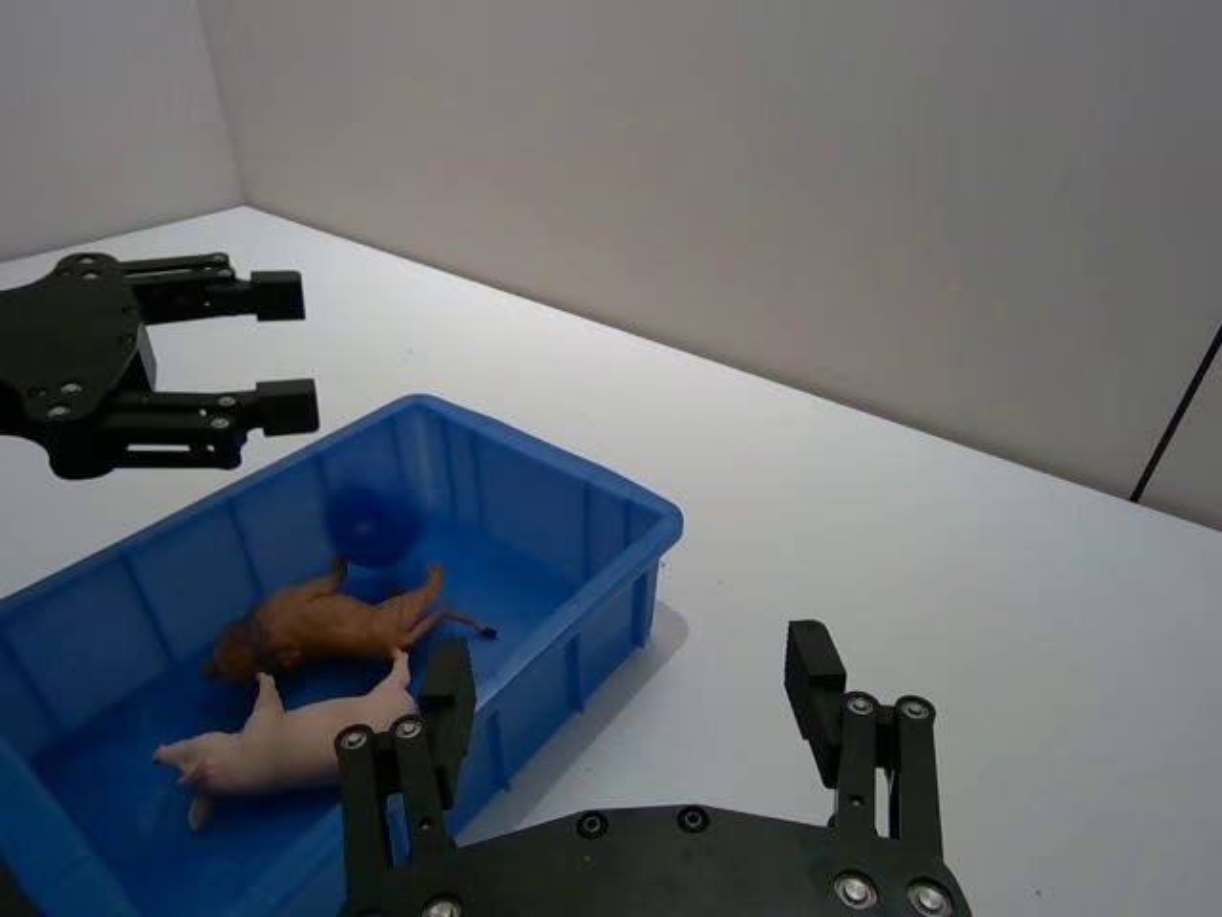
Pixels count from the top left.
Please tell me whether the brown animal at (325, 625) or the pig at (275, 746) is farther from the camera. the brown animal
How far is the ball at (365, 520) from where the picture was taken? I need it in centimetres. ~37.0 centimetres
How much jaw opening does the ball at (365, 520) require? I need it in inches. ~1.9 inches
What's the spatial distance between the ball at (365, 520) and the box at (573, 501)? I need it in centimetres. ~10.3 centimetres
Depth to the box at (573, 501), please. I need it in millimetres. ~368 millimetres
